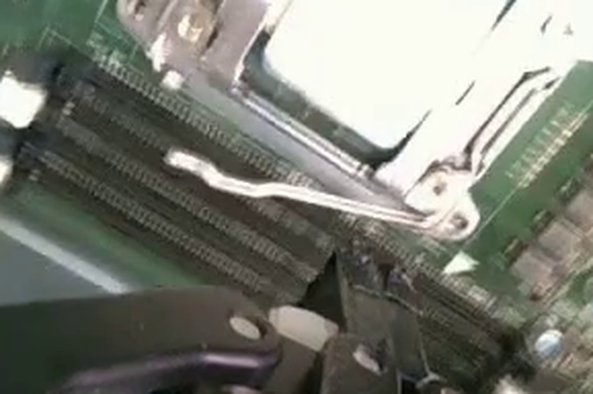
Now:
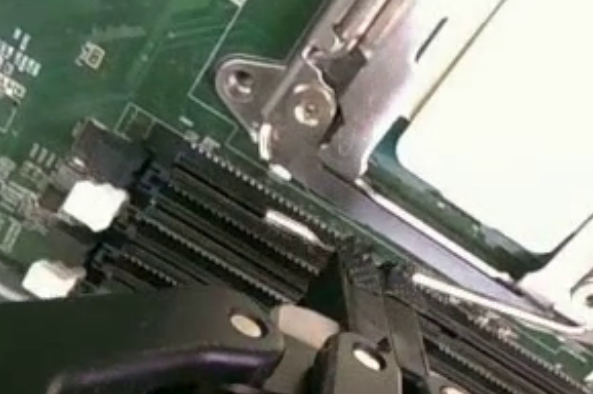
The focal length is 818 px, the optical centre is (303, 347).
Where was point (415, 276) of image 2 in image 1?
[291, 178]
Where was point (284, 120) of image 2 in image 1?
[171, 36]
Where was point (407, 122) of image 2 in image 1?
[269, 34]
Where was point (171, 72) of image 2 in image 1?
[80, 1]
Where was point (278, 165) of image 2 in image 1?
[167, 76]
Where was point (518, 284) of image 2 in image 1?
[374, 175]
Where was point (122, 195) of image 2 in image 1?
[39, 95]
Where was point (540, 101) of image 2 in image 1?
[372, 14]
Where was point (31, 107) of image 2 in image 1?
out of view
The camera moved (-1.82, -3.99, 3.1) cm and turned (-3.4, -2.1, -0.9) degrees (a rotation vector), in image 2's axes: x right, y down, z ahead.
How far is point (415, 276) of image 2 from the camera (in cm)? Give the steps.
Same point in image 1: (291, 178)
Lens distortion: small
Corrected for the turn = (291, 178) rotated by (3.4, 2.1, 0.9) degrees = (324, 127)
Parallax in y = 127 − 276 = -149 px
Pixels from centre = 127 − 347 = -220 px
Depth = (focal length × move down − pixels from centre × move ahead) / parallax = (818 × (-3.99) − (-220) × 3.1) / (-149) = (-3263.82 − (-682)) / (-149) = -2581.82 / (-149) = 17.3 cm
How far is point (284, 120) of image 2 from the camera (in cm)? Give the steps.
Same point in image 1: (171, 36)
Lens distortion: small
Corrected for the turn = (171, 36) rotated by (3.4, 2.1, 0.9) degrees = (204, -21)
Parallax in y = -21 − 120 = -141 px
Pixels from centre = -21 − 347 = -368 px
Depth = (focal length × move down − pixels from centre × move ahead) / parallax = (818 × (-3.99) − (-368) × 3.1) / (-141) = (-3263.82 − (-1140.8)) / (-141) = -2123.02 / (-141) = 15.1 cm
